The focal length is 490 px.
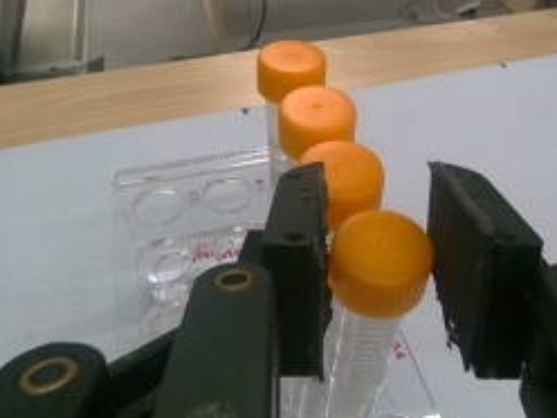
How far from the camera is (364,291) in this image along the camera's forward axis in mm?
82

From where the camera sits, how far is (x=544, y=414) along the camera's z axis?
6.7 centimetres

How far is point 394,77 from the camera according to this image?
380 millimetres

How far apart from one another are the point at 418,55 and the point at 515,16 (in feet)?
0.43

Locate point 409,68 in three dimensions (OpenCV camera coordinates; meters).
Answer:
(0.108, -0.115, 0.388)

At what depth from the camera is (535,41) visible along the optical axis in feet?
1.36

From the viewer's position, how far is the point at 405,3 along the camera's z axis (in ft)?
6.12

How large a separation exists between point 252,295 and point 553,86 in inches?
13.82

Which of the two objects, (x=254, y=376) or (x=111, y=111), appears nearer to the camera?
(x=254, y=376)

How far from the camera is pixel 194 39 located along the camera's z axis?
1.69 metres

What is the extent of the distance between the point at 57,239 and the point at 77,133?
0.360 ft

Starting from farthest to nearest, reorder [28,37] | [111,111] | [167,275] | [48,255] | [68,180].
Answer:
[28,37] > [111,111] > [68,180] > [48,255] > [167,275]

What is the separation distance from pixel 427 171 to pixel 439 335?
4.15 inches

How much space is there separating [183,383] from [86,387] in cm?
1.2

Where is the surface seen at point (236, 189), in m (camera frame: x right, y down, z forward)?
(-0.015, -0.007, 0.180)

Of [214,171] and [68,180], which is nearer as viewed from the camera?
[214,171]

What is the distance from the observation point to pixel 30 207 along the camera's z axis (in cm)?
27.3

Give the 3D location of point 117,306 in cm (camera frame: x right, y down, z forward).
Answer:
(-7.2, 4.4, 23.0)

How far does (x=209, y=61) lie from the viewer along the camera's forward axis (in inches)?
15.67

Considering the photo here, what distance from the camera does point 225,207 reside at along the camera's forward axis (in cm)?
17.5

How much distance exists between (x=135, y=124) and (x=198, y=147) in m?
0.07

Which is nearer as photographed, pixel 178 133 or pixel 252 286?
pixel 252 286

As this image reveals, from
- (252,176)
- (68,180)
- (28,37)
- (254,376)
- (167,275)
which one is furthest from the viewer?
(28,37)
